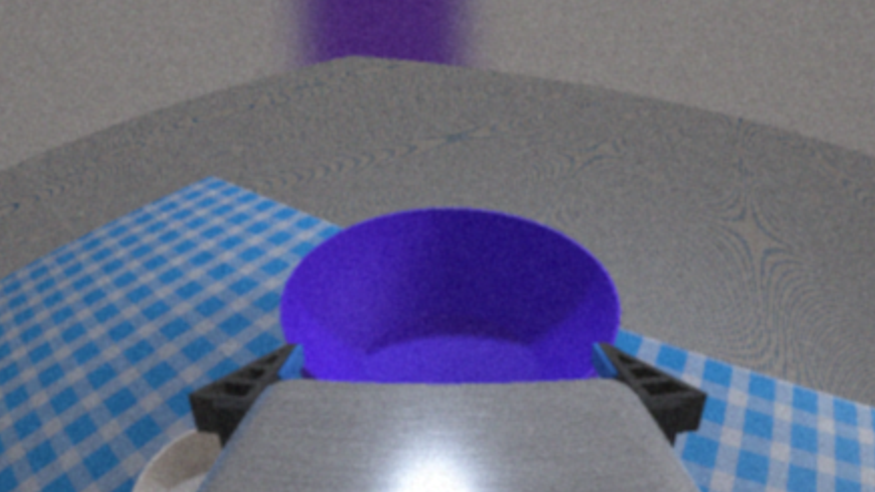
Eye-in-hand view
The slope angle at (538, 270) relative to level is 69°.
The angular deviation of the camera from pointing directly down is 58°.
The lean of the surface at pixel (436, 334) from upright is 90°.
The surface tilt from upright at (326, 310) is 28°.
